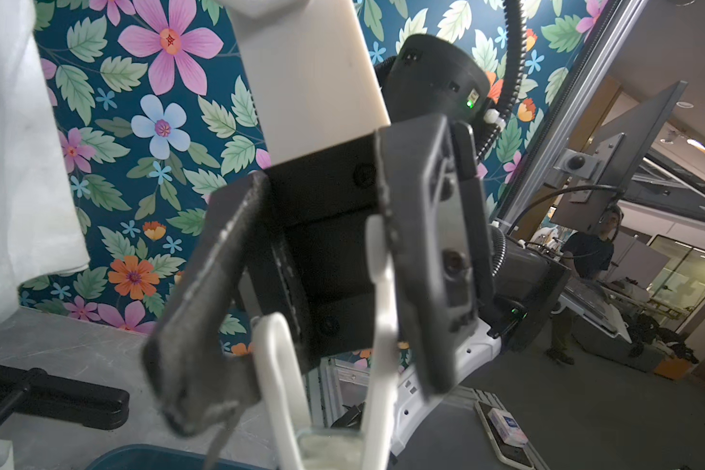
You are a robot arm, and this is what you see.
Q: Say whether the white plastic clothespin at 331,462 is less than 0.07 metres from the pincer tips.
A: Yes
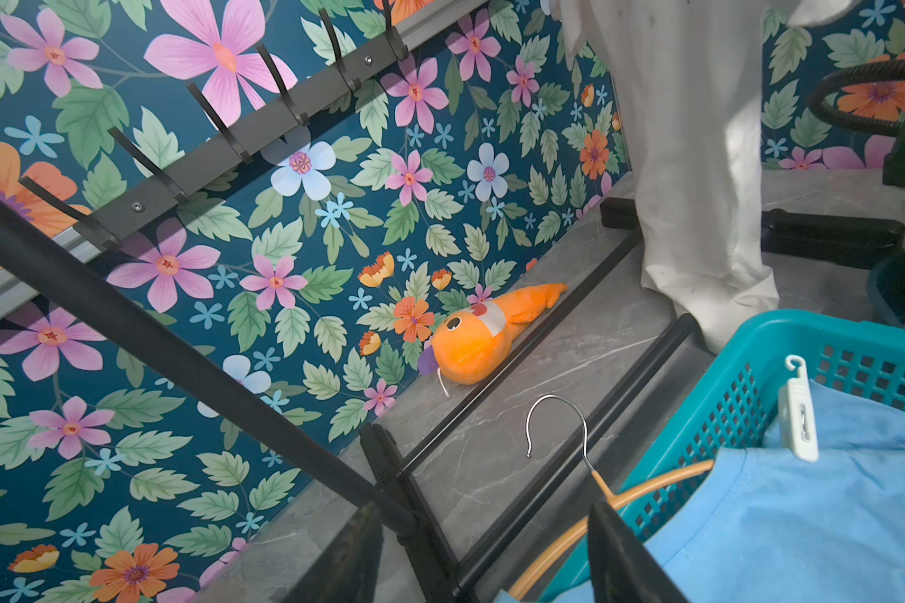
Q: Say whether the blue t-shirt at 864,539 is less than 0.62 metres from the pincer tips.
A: Yes
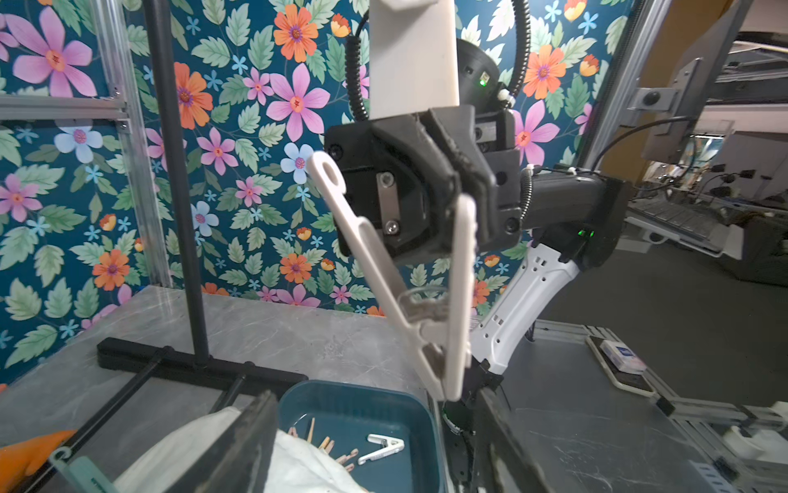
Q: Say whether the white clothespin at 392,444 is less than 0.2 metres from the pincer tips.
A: No
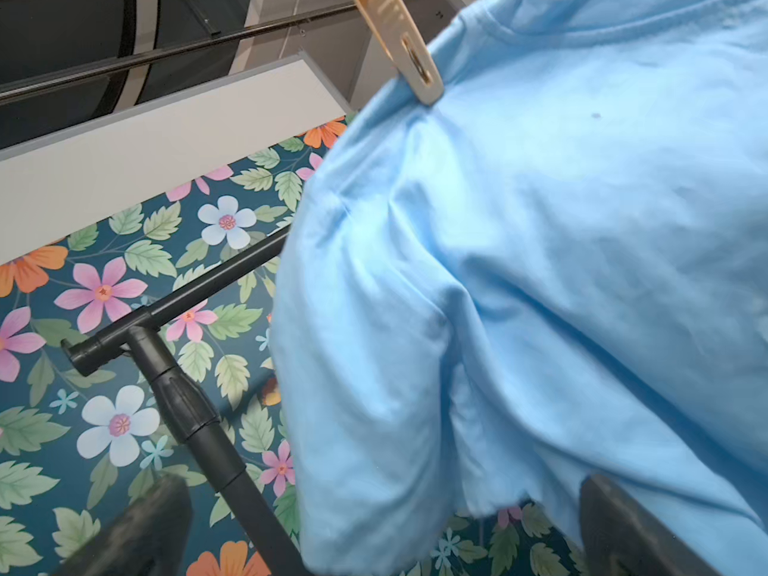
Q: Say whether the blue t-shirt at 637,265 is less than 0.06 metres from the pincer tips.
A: No
